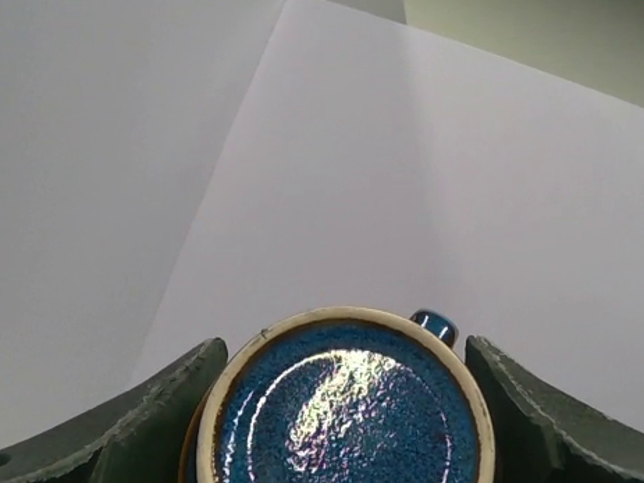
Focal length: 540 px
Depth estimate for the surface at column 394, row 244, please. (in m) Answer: 0.857 m
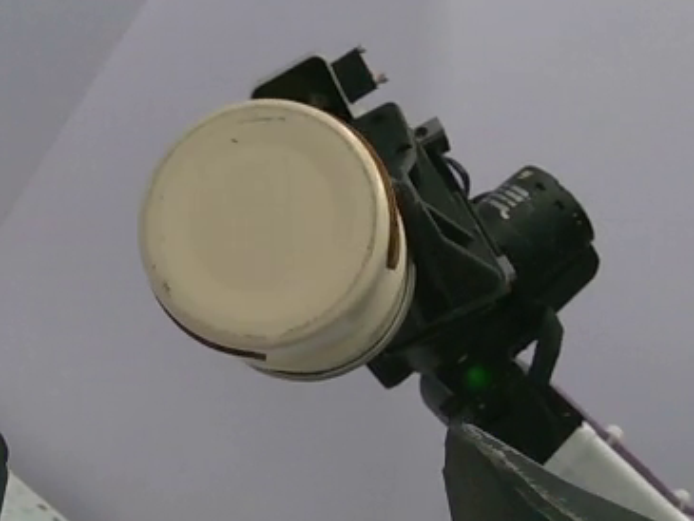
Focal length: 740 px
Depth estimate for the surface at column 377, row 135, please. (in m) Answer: 0.328 m
